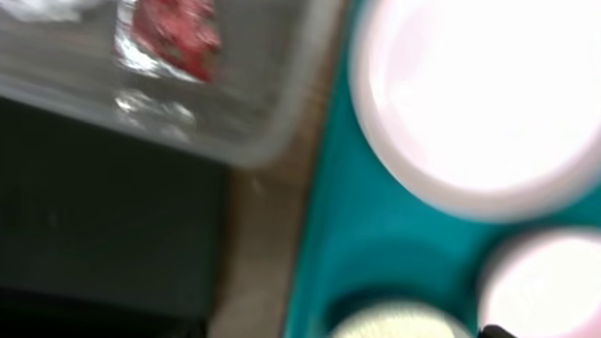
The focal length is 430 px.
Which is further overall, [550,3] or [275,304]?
[275,304]

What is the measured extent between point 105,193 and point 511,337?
11.83 inches

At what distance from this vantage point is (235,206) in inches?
12.44

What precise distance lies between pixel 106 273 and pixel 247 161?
0.141m

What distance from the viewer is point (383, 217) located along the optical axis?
0.306 m

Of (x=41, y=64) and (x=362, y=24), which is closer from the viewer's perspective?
(x=362, y=24)

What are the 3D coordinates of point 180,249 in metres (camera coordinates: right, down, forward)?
(-0.088, 0.061, 0.322)

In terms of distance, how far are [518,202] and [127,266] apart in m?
0.290

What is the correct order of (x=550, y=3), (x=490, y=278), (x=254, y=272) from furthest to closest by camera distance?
(x=254, y=272) > (x=490, y=278) > (x=550, y=3)

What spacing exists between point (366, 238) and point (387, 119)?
8.9cm

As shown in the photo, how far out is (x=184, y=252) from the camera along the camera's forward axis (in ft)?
1.056

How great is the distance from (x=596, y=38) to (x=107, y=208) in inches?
13.98

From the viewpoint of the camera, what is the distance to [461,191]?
290 mm

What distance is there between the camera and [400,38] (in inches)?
10.77

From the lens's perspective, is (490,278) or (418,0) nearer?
(418,0)

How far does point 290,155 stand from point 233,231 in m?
0.072

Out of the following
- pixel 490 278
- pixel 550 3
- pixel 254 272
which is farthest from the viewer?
pixel 254 272

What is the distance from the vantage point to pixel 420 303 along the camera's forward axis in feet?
1.042

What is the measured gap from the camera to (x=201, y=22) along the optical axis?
275 millimetres

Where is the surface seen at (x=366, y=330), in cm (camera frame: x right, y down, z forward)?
(5.0, 12.3, 31.2)

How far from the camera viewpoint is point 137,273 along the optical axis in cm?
33.0

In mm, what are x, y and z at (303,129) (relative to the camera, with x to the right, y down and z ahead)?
(3, -27, 300)

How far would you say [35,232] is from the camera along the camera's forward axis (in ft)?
1.081
